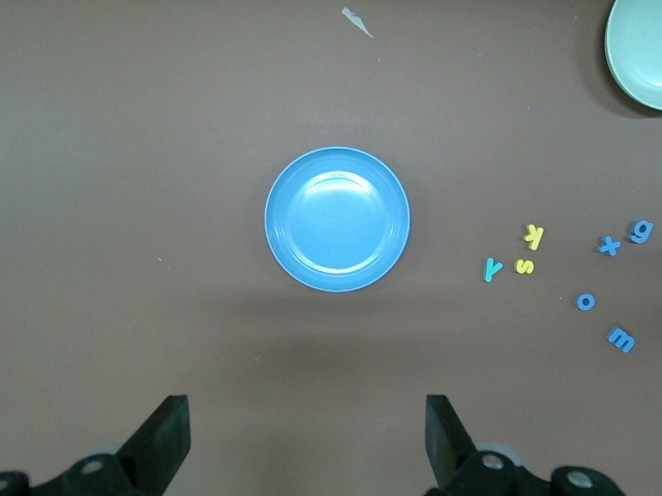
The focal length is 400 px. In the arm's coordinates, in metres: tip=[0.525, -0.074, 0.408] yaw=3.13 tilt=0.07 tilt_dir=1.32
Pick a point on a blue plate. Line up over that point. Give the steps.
Blue plate: at (336, 212)
Where the gripper would land: (331, 252)
Gap right in the picture ≈ 0.008 m
Gap up in the picture ≈ 0.057 m
Picture right, in the arm's axes = (cos(yaw), sin(yaw)) = (cos(3.13), sin(3.13)) = (-1.000, 0.012)
Picture up, in the arm's axes = (-sin(yaw), cos(yaw)) = (-0.012, -1.000)
Move = gap right × picture right + gap up × picture up = 0.008 × (-1.000, 0.012) + 0.057 × (-0.012, -1.000) = (-0.009, -0.057) m
New position = tip + move = (0.525, -0.074) + (-0.009, -0.057) = (0.516, -0.131) m
Length of the move = √((-0.009)² + (-0.057)²) = 0.058 m
Lined up to begin with (within 0.02 m)? 0.058 ≥ 0.02, so no
